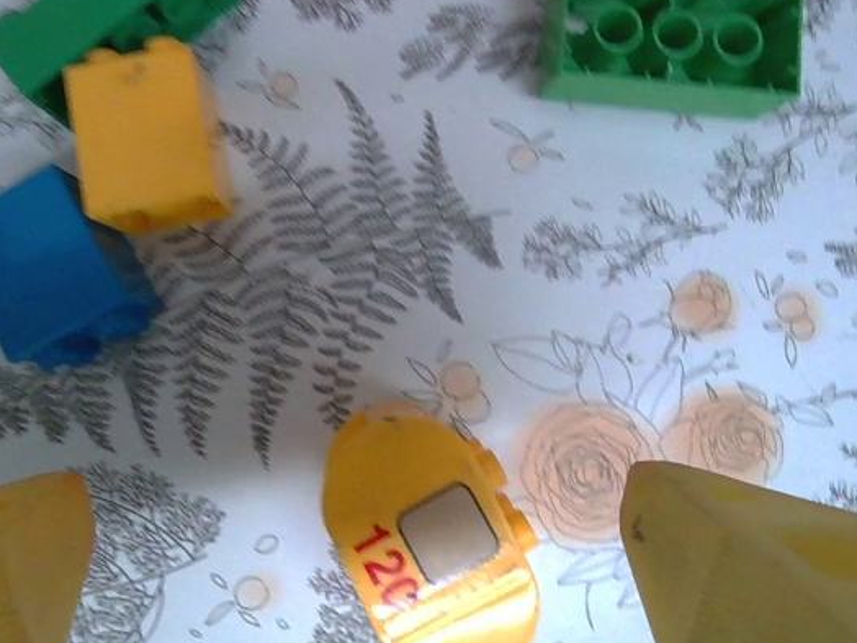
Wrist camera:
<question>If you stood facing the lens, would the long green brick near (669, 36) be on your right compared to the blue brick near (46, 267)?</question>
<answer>No.</answer>
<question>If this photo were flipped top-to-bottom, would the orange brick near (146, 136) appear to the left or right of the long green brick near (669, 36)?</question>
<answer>Left.</answer>
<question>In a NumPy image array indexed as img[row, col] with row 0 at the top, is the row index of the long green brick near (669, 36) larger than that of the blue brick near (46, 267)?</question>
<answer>No.</answer>
